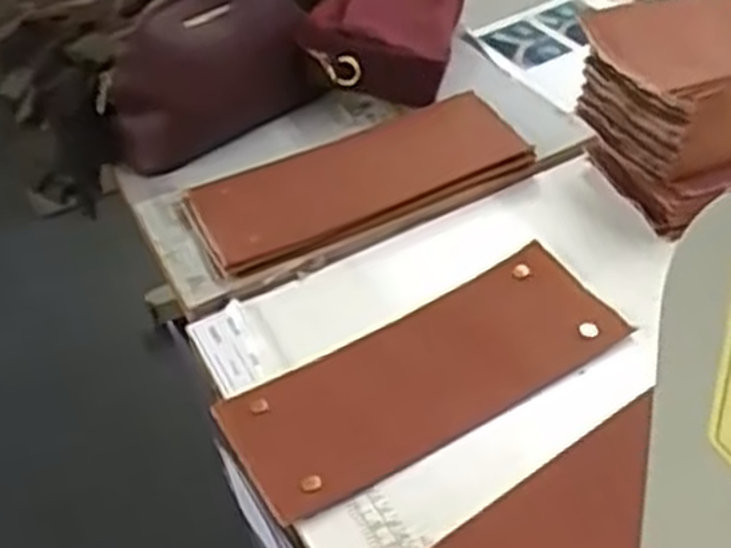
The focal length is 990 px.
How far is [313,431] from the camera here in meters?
0.599

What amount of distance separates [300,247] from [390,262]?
0.226 feet

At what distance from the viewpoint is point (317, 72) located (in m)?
0.836

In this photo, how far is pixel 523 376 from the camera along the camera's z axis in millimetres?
610

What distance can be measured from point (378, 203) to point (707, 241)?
56.2cm

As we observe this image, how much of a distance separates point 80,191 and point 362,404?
36.0 cm

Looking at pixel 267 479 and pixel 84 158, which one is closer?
pixel 267 479

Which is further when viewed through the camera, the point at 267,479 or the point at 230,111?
the point at 230,111

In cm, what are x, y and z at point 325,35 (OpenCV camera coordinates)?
(-3.3, -19.5, 81.6)

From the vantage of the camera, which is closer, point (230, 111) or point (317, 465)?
point (317, 465)

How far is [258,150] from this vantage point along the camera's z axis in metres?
0.812

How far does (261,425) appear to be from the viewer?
1.997 feet

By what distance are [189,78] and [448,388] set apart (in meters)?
0.355

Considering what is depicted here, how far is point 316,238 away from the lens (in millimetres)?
721

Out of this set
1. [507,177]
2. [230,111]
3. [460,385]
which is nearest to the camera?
[460,385]

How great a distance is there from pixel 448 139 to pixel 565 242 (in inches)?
4.76

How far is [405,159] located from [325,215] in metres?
0.083

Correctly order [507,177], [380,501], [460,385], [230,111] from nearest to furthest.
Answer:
[380,501] < [460,385] < [507,177] < [230,111]

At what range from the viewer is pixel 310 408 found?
61.6 centimetres

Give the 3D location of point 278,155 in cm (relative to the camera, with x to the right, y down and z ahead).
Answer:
(-6.9, -9.4, 79.9)

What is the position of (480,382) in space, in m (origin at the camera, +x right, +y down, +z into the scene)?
(0.072, 0.068, 0.615)

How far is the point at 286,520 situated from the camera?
554mm

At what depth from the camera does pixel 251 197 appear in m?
0.754
